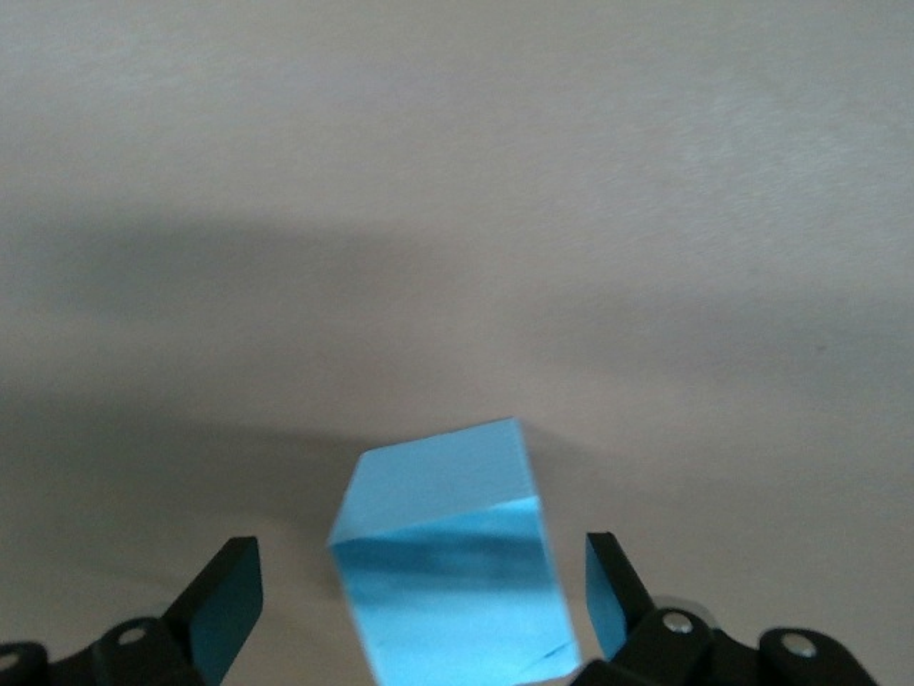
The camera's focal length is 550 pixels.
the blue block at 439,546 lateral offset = Right by 0.5 cm.
